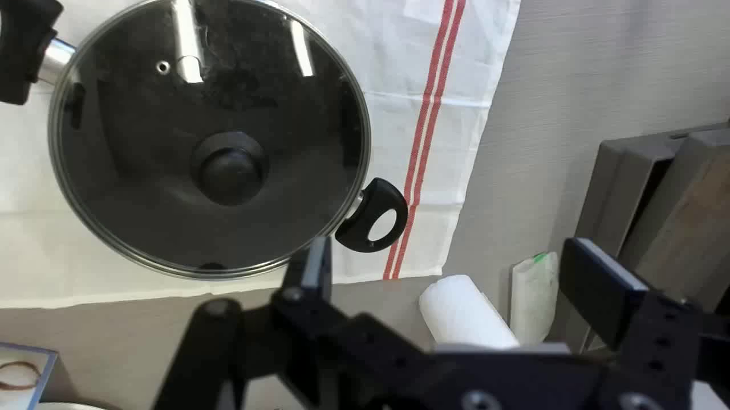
From the middle of the image, which direction, right or left, should a sideways sweep go so that it reaches the border having never met the black knob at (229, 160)?
[A] left [B] right

[B] right

If a laser pointer's dot moved from the black knob to the handle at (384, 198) on a screen displaying this picture, would it travel left or right?
[A] left [B] right

[B] right

To centre the lid in the frame, would a right or left pan of the camera help?
[A] right [B] left

[B] left

Which direction, left or right, must x grow across the image so that the lid gets a smaller x than the handle?
[A] left [B] right

[B] right

Scanning the photo from top to bottom, which of the handle or the lid would you reach first?
[A] the handle [B] the lid

[B] the lid

